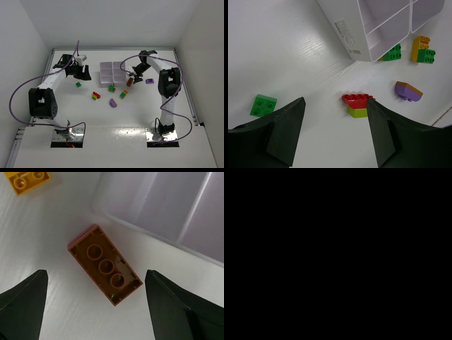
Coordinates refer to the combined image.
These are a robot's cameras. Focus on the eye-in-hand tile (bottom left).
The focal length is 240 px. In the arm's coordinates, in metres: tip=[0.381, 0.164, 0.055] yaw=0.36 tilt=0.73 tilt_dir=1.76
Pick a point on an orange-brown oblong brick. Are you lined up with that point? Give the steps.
Orange-brown oblong brick: pixel (104, 266)
Spot straight below the gripper: (87, 262)
Gap right in the picture: about 0.013 m
Gap up in the picture: about -0.004 m
Picture right, in the arm's axes = (cos(yaw), sin(yaw)) = (cos(0.36), sin(0.36)) = (0.936, 0.352)
Picture up, in the arm's axes = (-sin(yaw), cos(yaw)) = (-0.352, 0.936)
Move = gap right * picture right + gap up * picture up = 0.013 * (0.936, 0.352) + (-0.004) * (-0.352, 0.936) = (0.014, 0.001) m
New position = tip + move = (0.381, 0.164) + (0.014, 0.001) = (0.395, 0.165) m
Distance to move = sqrt(0.014^2 + 0.001^2) = 0.014 m
Lined up (within 0.02 m)? 0.014 < 0.02, so yes
